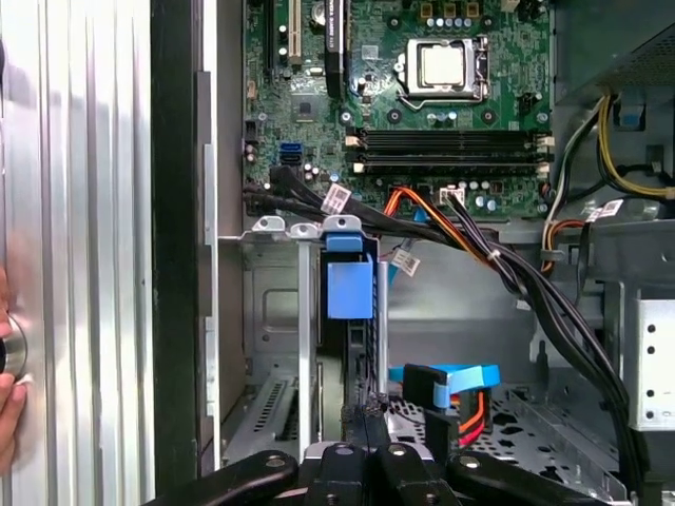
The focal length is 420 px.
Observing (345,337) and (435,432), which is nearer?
(435,432)

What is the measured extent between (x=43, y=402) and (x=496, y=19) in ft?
1.618

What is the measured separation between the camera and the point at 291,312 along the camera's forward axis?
1.141 feet

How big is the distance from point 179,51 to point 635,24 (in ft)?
0.856

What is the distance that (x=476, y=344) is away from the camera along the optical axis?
352mm

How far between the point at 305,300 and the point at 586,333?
16.7 cm

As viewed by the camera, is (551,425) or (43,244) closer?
(551,425)

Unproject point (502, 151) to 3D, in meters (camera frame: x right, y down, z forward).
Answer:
(0.129, -0.083, 0.324)

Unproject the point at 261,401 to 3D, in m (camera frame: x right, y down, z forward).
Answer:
(-0.054, 0.101, 0.293)

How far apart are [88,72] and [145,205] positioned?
122 mm

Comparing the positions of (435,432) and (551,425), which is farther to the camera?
(551,425)

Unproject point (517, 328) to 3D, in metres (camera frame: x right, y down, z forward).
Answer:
(0.152, 0.060, 0.351)

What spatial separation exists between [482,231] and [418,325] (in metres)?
0.094

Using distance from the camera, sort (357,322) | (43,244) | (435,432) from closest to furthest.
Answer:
1. (435,432)
2. (357,322)
3. (43,244)

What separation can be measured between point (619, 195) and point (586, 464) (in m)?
0.218

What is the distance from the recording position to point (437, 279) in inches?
13.83

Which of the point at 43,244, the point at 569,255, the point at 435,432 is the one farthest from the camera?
the point at 43,244

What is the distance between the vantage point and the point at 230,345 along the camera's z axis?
0.294 meters

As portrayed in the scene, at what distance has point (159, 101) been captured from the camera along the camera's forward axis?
0.575ft

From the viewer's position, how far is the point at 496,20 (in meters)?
0.329

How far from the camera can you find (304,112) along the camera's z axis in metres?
0.330

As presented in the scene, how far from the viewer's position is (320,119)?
1.084 feet

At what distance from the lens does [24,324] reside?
13.97 inches
